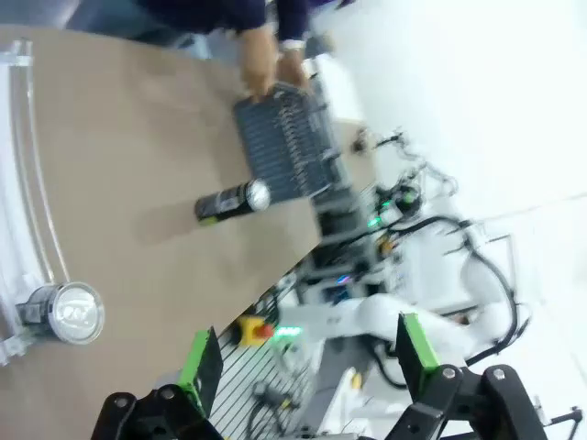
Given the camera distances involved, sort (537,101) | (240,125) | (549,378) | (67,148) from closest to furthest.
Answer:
(67,148) < (240,125) < (549,378) < (537,101)

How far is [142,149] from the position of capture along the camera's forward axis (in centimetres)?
51.8

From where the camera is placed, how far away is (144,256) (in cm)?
49.1

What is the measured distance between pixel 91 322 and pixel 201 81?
0.635 m

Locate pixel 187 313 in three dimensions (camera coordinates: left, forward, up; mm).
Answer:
(197, 550, -136)

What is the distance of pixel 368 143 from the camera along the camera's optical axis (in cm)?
285.0

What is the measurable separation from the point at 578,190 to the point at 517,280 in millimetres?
1551

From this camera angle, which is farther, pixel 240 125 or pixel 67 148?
pixel 240 125

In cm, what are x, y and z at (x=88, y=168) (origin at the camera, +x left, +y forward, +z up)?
(31.1, 41.3, 10.1)

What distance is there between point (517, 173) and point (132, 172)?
4.421 metres

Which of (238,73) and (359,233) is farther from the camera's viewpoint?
(359,233)

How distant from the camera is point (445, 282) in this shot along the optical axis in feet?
12.544

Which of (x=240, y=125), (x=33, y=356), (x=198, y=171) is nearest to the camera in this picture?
(x=33, y=356)

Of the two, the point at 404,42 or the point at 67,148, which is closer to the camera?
the point at 67,148

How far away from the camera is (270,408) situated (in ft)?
3.024

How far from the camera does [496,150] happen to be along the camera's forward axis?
3.610 m

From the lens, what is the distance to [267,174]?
32.47 inches

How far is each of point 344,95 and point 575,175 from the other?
10.647 feet

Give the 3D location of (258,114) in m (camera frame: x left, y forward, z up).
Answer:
(0.104, 0.788, 0.308)

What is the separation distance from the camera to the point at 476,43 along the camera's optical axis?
3.251m

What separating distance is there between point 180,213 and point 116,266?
177 mm

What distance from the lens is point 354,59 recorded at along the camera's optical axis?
3915mm

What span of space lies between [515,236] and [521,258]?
0.320 metres
